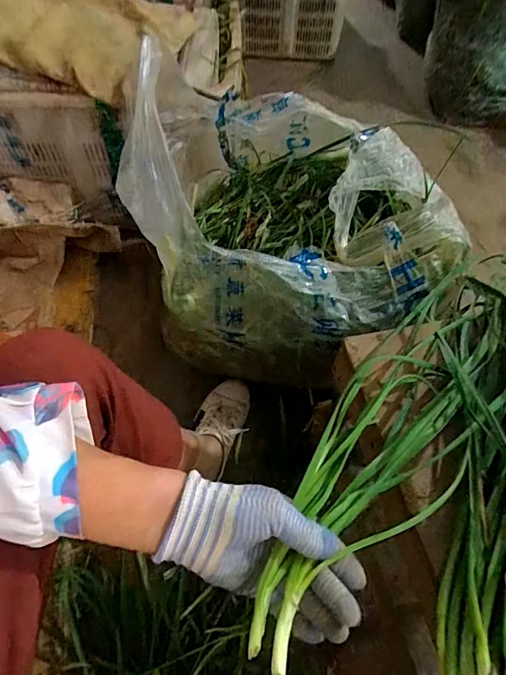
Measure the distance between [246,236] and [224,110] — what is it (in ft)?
0.732

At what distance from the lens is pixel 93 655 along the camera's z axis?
23.30 inches

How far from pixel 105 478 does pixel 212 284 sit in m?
0.353

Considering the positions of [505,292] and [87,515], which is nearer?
[87,515]

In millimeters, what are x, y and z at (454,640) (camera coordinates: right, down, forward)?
(155, 233, 316)

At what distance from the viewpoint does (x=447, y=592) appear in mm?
337

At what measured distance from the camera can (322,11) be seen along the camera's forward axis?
157.8cm

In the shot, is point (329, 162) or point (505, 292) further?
point (329, 162)

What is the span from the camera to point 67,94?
2.495ft

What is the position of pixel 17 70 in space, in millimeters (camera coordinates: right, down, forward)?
(-432, -489, 753)

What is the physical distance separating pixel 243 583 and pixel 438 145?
4.938ft

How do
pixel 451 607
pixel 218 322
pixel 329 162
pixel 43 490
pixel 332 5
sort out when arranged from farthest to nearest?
pixel 332 5 > pixel 329 162 > pixel 218 322 > pixel 451 607 > pixel 43 490

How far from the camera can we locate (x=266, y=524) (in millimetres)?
293

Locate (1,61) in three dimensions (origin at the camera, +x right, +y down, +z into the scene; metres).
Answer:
(-0.459, -0.503, 0.750)

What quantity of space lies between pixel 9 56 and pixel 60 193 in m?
0.286

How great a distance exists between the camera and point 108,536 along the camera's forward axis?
0.973 ft

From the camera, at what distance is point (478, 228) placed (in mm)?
1224

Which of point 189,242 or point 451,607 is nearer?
point 451,607

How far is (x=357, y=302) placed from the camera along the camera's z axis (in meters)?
0.593

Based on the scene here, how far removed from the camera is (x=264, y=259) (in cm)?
56.2

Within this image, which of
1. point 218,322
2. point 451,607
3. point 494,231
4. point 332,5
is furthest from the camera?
point 332,5

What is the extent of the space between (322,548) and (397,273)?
15.96 inches

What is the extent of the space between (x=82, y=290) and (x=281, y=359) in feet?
1.812
